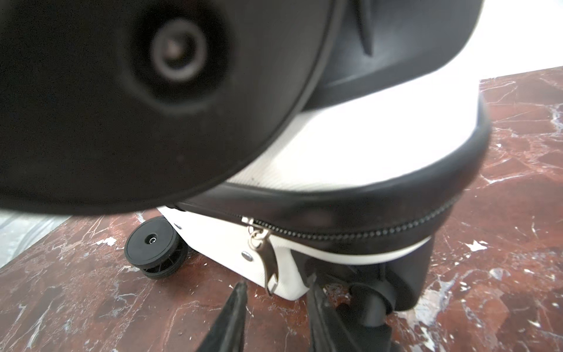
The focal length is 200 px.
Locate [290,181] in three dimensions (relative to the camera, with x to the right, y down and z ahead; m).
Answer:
(0.005, 0.001, 0.062)

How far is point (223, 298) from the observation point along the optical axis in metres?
0.202

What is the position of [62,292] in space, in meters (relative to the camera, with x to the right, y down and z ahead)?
(-0.295, 0.150, 0.277)

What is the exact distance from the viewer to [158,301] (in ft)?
0.724

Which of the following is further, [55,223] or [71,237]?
[55,223]

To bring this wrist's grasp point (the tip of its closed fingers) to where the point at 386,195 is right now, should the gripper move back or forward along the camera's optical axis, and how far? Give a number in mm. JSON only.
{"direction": "back", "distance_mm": 39}

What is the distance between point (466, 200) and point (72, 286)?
50.7 centimetres

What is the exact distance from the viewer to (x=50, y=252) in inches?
14.42

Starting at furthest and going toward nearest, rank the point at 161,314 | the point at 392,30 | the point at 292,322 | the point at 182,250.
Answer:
1. the point at 182,250
2. the point at 161,314
3. the point at 292,322
4. the point at 392,30

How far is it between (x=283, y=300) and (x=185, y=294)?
0.112m

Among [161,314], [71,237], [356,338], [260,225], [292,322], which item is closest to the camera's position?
[260,225]

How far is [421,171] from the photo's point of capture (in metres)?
0.055

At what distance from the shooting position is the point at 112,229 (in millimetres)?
364

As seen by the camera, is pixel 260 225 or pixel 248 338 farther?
pixel 248 338

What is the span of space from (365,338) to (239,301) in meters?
0.072

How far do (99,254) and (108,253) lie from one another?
0.062 ft

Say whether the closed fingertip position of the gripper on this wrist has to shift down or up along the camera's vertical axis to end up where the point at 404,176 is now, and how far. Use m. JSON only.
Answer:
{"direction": "up", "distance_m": 0.051}

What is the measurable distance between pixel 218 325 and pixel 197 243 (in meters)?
0.144

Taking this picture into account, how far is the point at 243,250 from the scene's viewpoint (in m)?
0.146

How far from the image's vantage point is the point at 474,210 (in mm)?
197

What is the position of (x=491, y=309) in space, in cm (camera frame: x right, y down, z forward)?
(15.3, 8.6, 13.9)

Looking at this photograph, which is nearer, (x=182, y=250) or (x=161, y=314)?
(x=161, y=314)

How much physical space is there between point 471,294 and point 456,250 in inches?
1.41

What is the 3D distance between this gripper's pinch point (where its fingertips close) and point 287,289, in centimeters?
6.6

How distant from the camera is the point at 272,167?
0.063 meters

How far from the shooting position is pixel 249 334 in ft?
0.558

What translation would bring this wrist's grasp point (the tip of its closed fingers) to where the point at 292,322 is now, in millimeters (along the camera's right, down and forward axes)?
(17, 64, 73)
